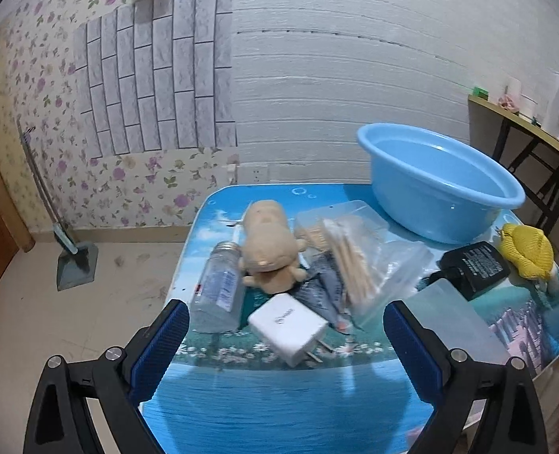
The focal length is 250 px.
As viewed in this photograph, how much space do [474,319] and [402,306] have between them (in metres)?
0.12

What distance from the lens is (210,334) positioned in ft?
0.58

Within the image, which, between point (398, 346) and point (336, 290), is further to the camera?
point (336, 290)

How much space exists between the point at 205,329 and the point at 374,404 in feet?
0.45

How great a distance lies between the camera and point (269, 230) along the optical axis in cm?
17.8

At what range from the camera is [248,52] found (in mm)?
606

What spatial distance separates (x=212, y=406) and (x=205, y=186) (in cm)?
86.2

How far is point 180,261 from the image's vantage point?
0.796ft

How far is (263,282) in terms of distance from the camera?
17.6 cm

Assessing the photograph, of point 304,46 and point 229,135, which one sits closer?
point 304,46

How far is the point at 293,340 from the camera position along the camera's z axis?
14.8cm

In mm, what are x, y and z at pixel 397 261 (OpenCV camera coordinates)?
(87, 25, 164)

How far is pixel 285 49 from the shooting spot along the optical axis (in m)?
0.60

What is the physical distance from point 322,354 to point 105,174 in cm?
108.5

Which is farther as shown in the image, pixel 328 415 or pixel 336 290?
pixel 336 290

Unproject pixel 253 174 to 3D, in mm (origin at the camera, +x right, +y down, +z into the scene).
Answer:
(-97, -193, 879)

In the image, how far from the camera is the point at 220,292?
17.0 cm

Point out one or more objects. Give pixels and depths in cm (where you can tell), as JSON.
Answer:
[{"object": "picture-printed bench", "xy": [268, 416], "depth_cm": 12.6}, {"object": "white charger", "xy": [288, 331], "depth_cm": 15.4}, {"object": "clear bottle", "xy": [218, 289]}]
